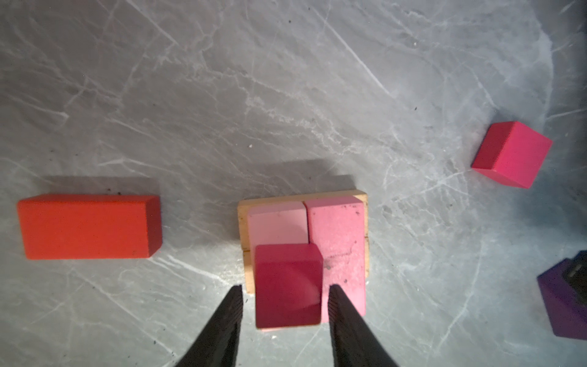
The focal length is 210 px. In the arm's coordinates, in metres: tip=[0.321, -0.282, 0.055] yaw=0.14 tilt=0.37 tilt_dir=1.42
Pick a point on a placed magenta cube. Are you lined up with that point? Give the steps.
Placed magenta cube: pixel (288, 265)
Going straight down, the gripper lands at: (284, 299)
Offset right in the picture ≈ 0.000 m
Offset up in the picture ≈ 0.017 m
Picture right, in the arm's axes = (cos(yaw), sin(yaw)) = (cos(0.14), sin(0.14)) = (0.990, 0.140)
Picture up, in the arm's axes = (-sin(yaw), cos(yaw)) = (-0.140, 0.990)
Move = offset right * picture right + offset up * picture up = 0.000 * (0.990, 0.140) + 0.017 * (-0.140, 0.990) = (-0.002, 0.017) m
New position = tip + move = (0.321, -0.282) + (-0.002, 0.017) = (0.319, -0.265) m
Length of the move = sqrt((-0.002)^2 + 0.017^2) = 0.017 m
Lined up (within 0.02 m)? 0.017 < 0.02, so yes
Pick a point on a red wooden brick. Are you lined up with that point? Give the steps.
Red wooden brick: pixel (70, 226)
Going straight down, the gripper lands at: (284, 299)
Offset right in the picture ≈ -0.107 m
Offset up in the picture ≈ 0.027 m
Picture right, in the arm's axes = (cos(yaw), sin(yaw)) = (cos(0.14), sin(0.14)) = (0.990, 0.140)
Picture up, in the arm's axes = (-sin(yaw), cos(yaw)) = (-0.140, 0.990)
Move = offset right * picture right + offset up * picture up = -0.107 * (0.990, 0.140) + 0.027 * (-0.140, 0.990) = (-0.110, 0.012) m
New position = tip + move = (0.321, -0.282) + (-0.110, 0.012) = (0.211, -0.270) m
Length of the move = sqrt((-0.110)^2 + 0.012^2) = 0.111 m
Lined up (within 0.02 m)? 0.111 >= 0.02, so no
